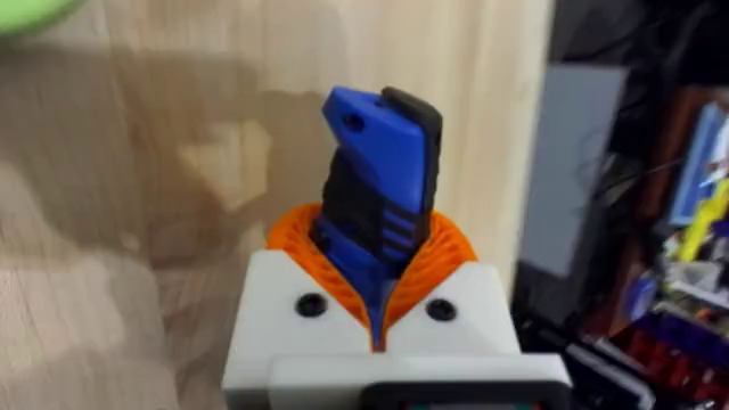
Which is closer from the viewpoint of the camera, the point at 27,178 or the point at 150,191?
the point at 27,178

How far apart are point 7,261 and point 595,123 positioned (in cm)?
127.7

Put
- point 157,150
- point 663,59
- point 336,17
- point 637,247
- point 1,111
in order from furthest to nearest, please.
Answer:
point 663,59, point 637,247, point 336,17, point 157,150, point 1,111

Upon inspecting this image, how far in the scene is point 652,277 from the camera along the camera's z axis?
44.43 inches

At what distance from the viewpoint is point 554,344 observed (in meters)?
2.066

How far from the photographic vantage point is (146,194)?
182mm

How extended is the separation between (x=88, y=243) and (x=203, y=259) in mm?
50

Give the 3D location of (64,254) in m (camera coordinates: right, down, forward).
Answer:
(-0.124, 0.022, 0.168)

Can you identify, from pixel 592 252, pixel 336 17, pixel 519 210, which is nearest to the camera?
pixel 336 17

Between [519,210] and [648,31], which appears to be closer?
[519,210]

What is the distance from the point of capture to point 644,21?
2.303m

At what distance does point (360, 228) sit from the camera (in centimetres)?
15.7

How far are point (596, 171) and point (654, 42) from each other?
5.318 feet

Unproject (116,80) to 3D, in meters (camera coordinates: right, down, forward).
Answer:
(-0.099, -0.047, 0.163)

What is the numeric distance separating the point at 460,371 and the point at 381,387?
2.0 cm

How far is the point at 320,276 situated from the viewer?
13.8 cm

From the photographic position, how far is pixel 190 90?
18.2 cm

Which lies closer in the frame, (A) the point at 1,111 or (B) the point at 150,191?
(A) the point at 1,111

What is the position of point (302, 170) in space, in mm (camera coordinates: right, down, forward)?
(-37, -16, 229)

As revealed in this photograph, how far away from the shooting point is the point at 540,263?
122.6cm

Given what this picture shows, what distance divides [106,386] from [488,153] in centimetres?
28.9

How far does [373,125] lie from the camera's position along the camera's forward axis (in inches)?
5.68

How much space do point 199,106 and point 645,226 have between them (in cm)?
112.1
